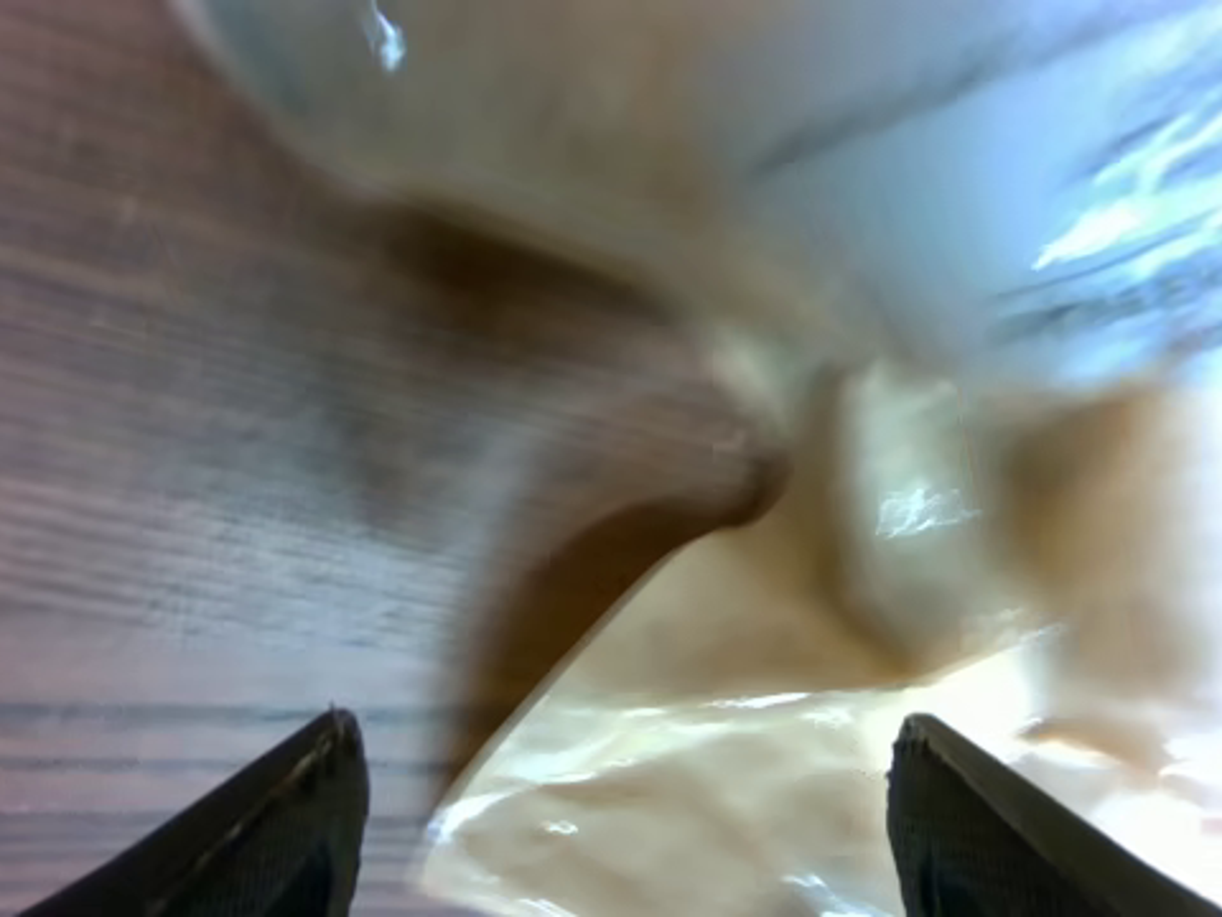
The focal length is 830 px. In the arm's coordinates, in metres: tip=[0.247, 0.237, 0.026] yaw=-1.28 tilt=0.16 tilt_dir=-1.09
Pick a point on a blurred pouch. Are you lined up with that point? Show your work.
Blurred pouch: pixel (833, 640)
Going straight down, the gripper lands at: (588, 592)
Gap right in the picture ≈ 0.039 m
Gap up in the picture ≈ -0.010 m
Picture right, in the arm's axes = (cos(yaw), sin(yaw)) = (cos(-1.28), sin(-1.28)) = (0.287, -0.958)
Picture up, in the arm's axes = (-sin(yaw), cos(yaw)) = (0.958, 0.287)
Move = gap right × picture right + gap up × picture up = 0.039 × (0.287, -0.958) + (-0.010) × (0.958, 0.287) = (0.002, -0.040) m
New position = tip + move = (0.247, 0.237) + (0.002, -0.040) = (0.249, 0.197) m
Distance to move = √(0.002² + (-0.040)²) = 0.040 m
Lined up (within 0.02 m)? 0.040 ≥ 0.02, so no
